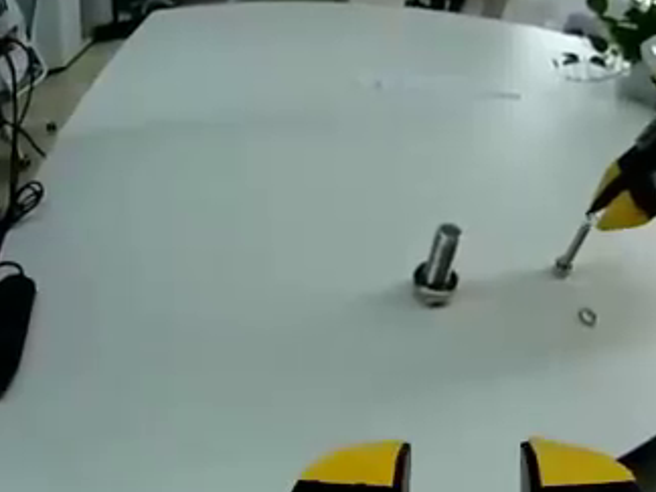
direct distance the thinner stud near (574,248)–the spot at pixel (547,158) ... 0.231 metres.
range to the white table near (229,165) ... 0.473 metres.
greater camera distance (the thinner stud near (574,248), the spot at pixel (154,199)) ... The spot at pixel (154,199).
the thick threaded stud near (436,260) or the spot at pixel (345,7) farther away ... The spot at pixel (345,7).
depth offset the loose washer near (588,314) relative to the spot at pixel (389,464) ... 0.234 metres.
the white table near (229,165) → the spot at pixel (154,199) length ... 0.095 metres.
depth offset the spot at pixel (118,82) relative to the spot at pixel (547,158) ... 0.129 metres.
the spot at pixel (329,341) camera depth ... 0.313 metres.
